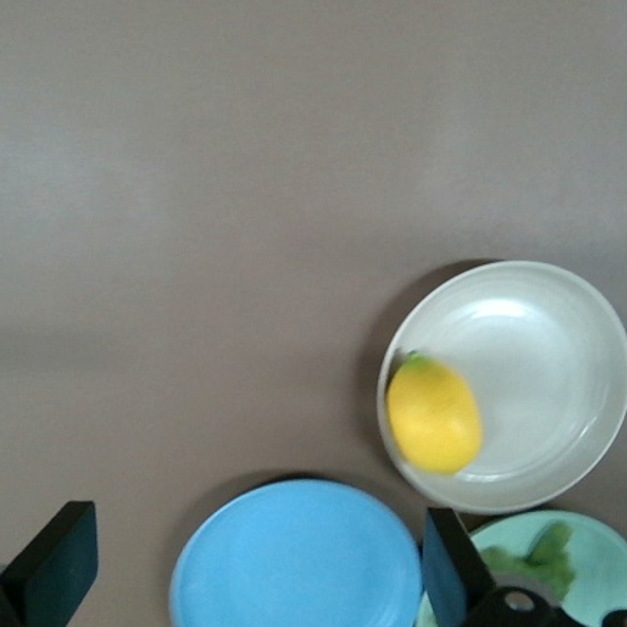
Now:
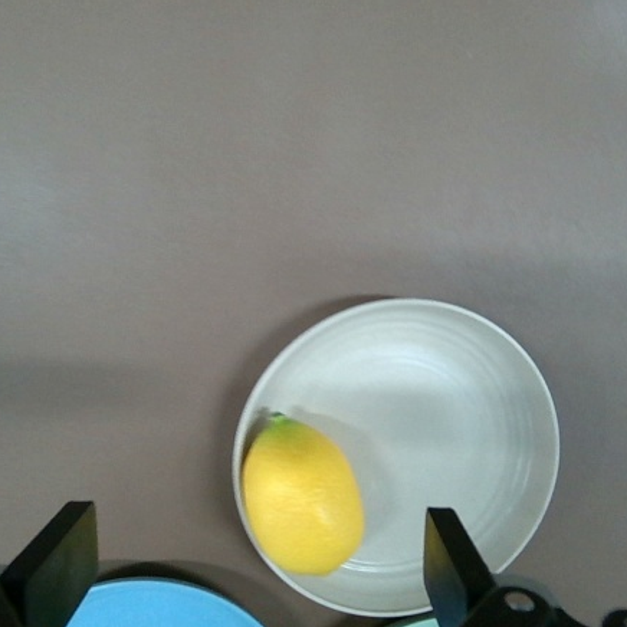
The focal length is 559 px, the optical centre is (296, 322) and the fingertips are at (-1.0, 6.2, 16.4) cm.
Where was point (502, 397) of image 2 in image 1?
[585, 341]
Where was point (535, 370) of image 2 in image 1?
[614, 317]
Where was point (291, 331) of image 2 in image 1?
[418, 288]
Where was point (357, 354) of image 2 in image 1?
[471, 306]
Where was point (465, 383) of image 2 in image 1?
[556, 329]
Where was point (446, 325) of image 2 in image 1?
[543, 282]
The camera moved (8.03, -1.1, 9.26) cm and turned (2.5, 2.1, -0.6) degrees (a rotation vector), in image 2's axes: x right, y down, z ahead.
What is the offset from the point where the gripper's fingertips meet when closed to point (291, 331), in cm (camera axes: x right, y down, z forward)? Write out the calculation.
Match in image 1: (418, 288)
Lens distortion: small
Without the rotation = (418, 288) rotated by (-2.5, -2.1, 0.6) degrees = (397, 314)
Disparity in x = 397 - 291 = 106 px
Pixels from centre = 397 - 296 = 101 px
Depth = (focal length × move right - pixels from centre × move ahead) / disparity = (559 × 8.03 - 101 × 9.26) / 106 = (4488.77 - 935.26) / 106 = 3553.51 / 106 = 33.5 cm
Right of the camera = (x - centre x) × depth / focal length = (291 - 296) × 33.5 / 559 = -0.3 cm
Down from the camera = (y - centre y) × depth / focal length = (331 - 322) × 33.5 / 559 = 0.5 cm
Offset = (right, down, depth) - fingertips = (-0.3, 0.5, 33.5) - (-1.0, 6.2, 16.4) = (0.7, -5.7, 17.1) cm
Between the fingers? no
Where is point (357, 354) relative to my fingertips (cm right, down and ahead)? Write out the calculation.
Match in image 1: (471, 306)
Lens distortion: small
Without the rotation = (471, 306) rotated by (-2.5, -2.1, 0.6) degrees = (449, 332)
Disparity in x = 449 - 357 = 92 px
Pixels from centre = 449 - 296 = 153 px
Depth = (focal length × move right - pixels from centre × move ahead) / disparity = (559 × 8.03 - 153 × 9.26) / 92 = (4488.77 - 1416.78) / 92 = 3071.99 / 92 = 33.4 cm
Right of the camera = (x - centre x) × depth / focal length = (357 - 296) × 33.4 / 559 = 3.6 cm
Down from the camera = (y - centre y) × depth / focal length = (354 - 322) × 33.4 / 559 = 1.9 cm
Offset = (right, down, depth) - fingertips = (3.6, 1.9, 33.4) - (-1.0, 6.2, 16.4) = (4.6, -4.3, 17.0) cm
Between the fingers? no
